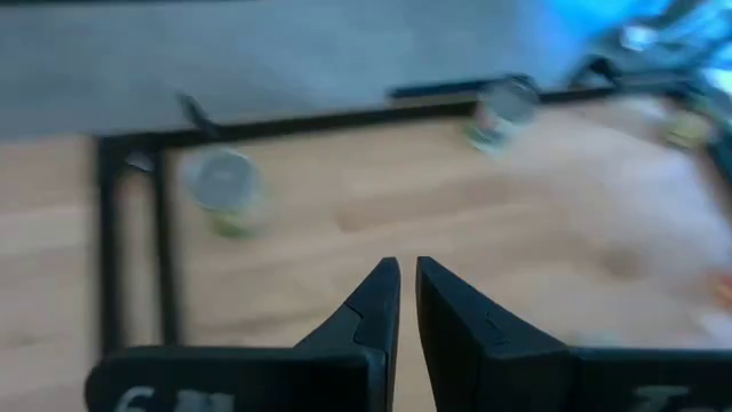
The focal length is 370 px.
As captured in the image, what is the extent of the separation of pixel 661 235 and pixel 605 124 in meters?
0.197

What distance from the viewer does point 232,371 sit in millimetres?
35

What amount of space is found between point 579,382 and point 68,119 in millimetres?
1705

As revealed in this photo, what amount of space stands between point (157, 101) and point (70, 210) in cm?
116.6

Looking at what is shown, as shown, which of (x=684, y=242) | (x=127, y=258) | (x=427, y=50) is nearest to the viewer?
(x=127, y=258)

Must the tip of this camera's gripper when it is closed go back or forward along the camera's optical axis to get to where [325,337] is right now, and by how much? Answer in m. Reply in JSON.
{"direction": "back", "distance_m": 0.049}

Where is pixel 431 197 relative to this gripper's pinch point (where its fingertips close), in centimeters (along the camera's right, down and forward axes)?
(7.5, -3.5, 39.3)

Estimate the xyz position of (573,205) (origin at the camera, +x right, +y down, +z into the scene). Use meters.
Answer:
(0.302, -0.006, 0.544)

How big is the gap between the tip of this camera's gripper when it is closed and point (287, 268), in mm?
346

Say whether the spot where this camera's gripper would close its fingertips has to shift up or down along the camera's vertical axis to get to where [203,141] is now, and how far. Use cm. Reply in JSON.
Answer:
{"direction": "up", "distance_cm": 10.4}

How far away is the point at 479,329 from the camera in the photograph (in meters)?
0.064

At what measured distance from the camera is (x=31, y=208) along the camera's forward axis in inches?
15.85

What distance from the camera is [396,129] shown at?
529 millimetres

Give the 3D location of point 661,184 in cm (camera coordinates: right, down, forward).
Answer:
(47.3, -4.0, 59.3)

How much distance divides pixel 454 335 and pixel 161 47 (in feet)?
5.840

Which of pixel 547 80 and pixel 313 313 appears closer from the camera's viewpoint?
pixel 313 313

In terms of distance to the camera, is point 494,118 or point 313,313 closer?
point 313,313

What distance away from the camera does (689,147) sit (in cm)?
61.3

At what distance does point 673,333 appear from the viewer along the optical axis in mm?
503

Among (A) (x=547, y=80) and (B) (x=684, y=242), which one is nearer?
(B) (x=684, y=242)

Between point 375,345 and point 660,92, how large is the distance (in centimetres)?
82.7

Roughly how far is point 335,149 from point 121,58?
1398mm

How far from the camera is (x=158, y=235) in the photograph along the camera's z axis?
1.357 ft

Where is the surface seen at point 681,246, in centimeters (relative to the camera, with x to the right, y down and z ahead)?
(47.5, 5.7, 55.8)

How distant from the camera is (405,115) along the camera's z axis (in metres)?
0.530

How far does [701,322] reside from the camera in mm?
519

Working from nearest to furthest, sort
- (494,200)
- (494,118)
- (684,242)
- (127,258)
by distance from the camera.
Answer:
(127,258)
(494,118)
(494,200)
(684,242)
